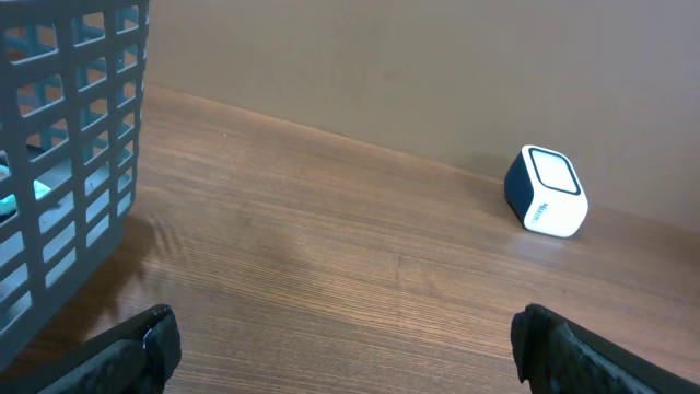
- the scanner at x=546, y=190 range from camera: 19.7 inches
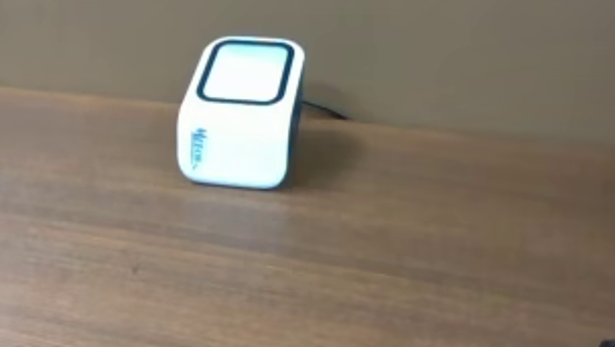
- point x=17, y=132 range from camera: 24.1 inches
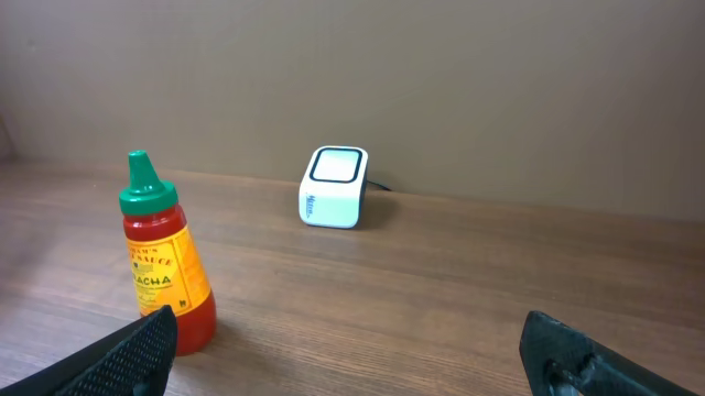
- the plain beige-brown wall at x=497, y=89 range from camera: 20.9 inches
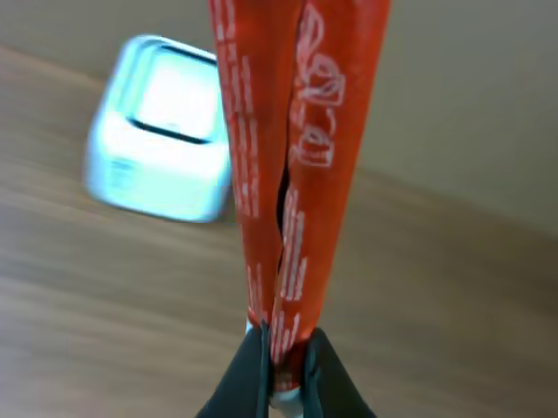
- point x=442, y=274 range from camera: 14.8 inches
